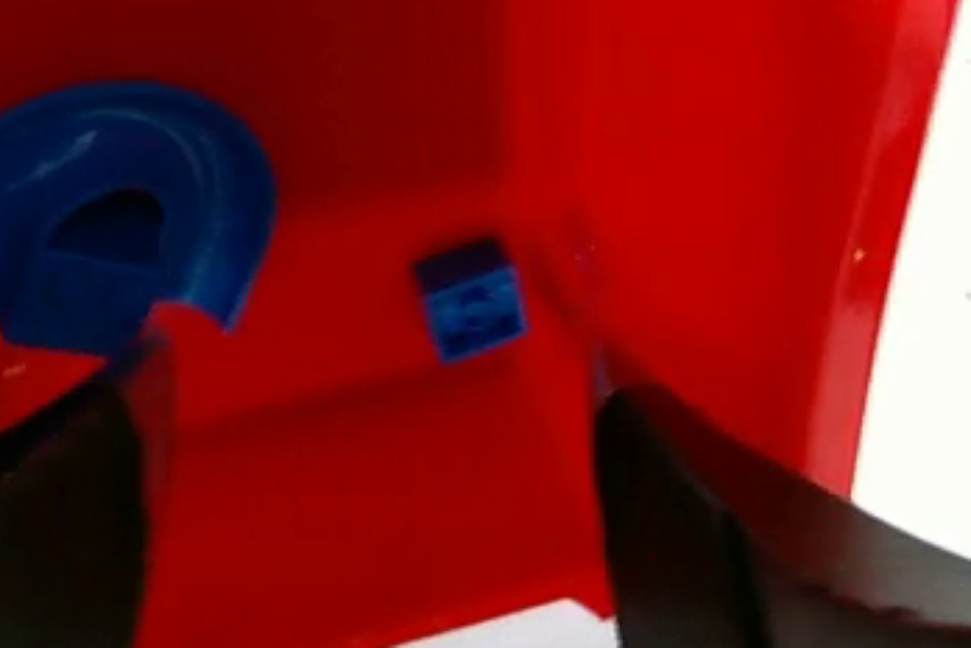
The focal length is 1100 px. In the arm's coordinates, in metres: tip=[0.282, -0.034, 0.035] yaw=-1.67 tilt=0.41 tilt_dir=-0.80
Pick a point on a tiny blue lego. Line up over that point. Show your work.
Tiny blue lego: pixel (467, 283)
Going straight down, the gripper lands at: (340, 253)
Offset right in the picture ≈ 0.020 m
Offset up in the picture ≈ -0.005 m
Picture right, in the arm's axes = (cos(yaw), sin(yaw)) = (cos(-1.67), sin(-1.67)) = (-0.099, -0.995)
Picture up, in the arm's axes = (-sin(yaw), cos(yaw)) = (0.995, -0.099)
Move = offset right × picture right + offset up × picture up = 0.020 × (-0.099, -0.995) + (-0.005) × (0.995, -0.099) = (-0.007, -0.019) m
New position = tip + move = (0.282, -0.034) + (-0.007, -0.019) = (0.275, -0.053) m
Distance to move = √((-0.007)² + (-0.019)²) = 0.02025 m
Lined up before moving (within 0.02 m)? 0.02025 ≥ 0.02, so no
